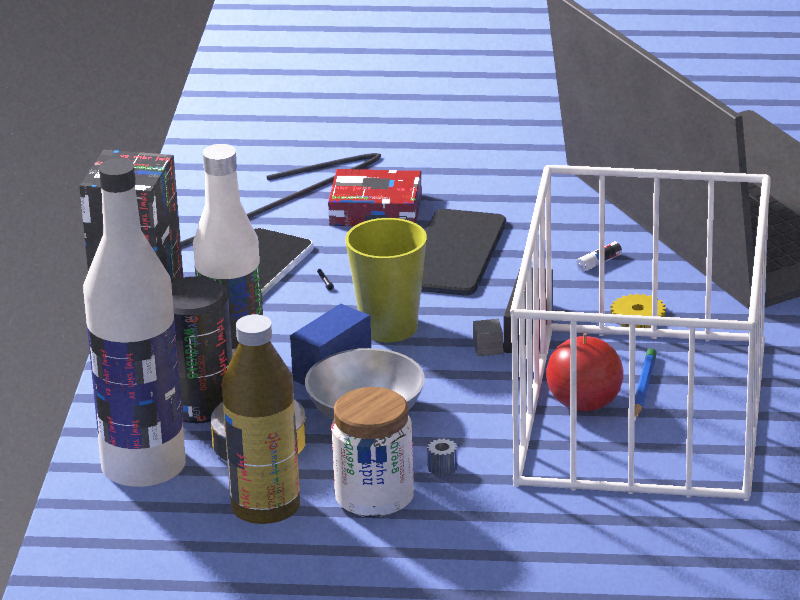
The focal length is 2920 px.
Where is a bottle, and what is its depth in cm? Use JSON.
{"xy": [260, 427], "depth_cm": 247.9}
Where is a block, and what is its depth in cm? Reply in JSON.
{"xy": [328, 338], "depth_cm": 269.6}
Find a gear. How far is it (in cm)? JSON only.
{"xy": [442, 457], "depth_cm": 257.7}
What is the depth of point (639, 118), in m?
2.87
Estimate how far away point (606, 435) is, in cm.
263.3
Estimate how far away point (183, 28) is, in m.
4.83
